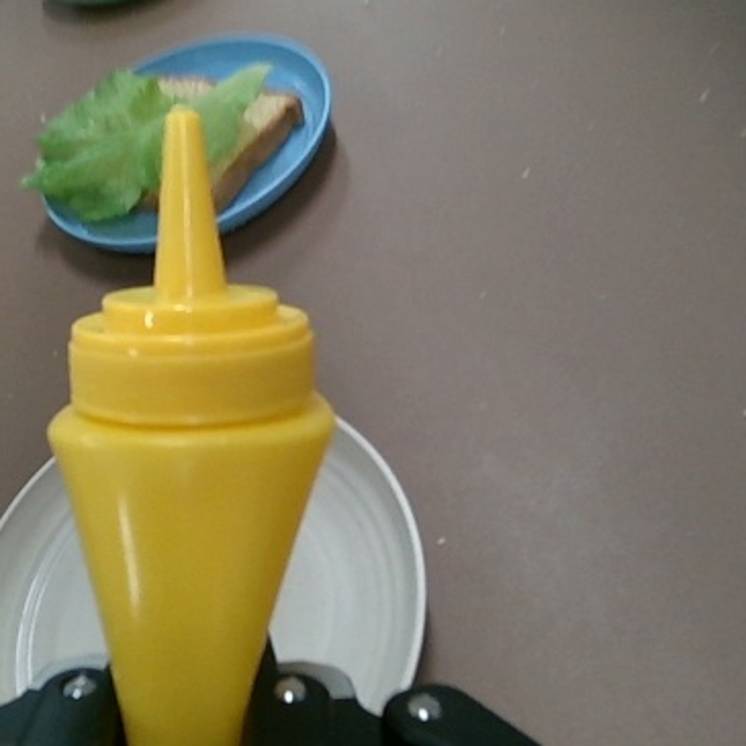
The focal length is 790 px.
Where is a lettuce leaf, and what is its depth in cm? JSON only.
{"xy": [103, 146], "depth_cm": 49.4}
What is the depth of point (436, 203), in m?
0.44
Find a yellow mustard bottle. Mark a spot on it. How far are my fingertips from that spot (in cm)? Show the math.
Where the fingertips would meet: pixel (212, 632), depth ≈ 16.4 cm
Yellow mustard bottle: pixel (193, 428), depth ≈ 10.3 cm
Forward = object depth − fingertip depth = 10.3 − 16.4 = -6.1 cm
Right of the fingertips ≈ 0.2 cm
Down from the fingertips ≈ -4.9 cm
Distance = √(forward² + right² + down²) = √((-6.1)² + 0.2² + (-4.9)²) = 7.8 cm
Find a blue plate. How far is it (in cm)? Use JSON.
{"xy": [297, 74], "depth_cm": 52.0}
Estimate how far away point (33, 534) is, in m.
0.36
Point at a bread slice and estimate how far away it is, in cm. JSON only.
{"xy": [274, 115], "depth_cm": 49.3}
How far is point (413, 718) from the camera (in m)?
0.11
